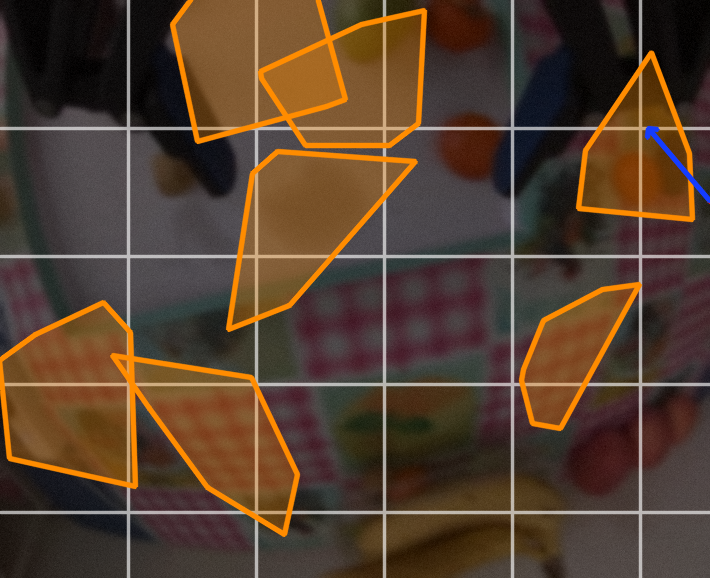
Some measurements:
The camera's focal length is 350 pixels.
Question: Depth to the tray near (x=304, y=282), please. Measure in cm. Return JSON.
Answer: {"result_cm": 17.5}

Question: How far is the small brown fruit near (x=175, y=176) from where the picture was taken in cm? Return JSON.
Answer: {"result_cm": 14.8}

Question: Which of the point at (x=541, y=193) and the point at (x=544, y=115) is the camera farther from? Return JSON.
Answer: {"result": "point at (x=541, y=193)"}

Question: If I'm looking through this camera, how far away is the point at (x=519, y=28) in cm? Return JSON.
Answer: {"result_cm": 15.0}

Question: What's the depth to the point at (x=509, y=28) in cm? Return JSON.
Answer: {"result_cm": 12.9}

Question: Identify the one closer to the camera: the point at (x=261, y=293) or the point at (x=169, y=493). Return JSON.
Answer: {"result": "point at (x=261, y=293)"}

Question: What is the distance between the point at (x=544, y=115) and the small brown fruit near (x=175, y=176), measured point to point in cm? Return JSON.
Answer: {"result_cm": 15.8}

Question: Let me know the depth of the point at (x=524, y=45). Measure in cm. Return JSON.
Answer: {"result_cm": 15.4}

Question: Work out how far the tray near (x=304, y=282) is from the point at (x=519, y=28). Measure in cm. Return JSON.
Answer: {"result_cm": 20.2}

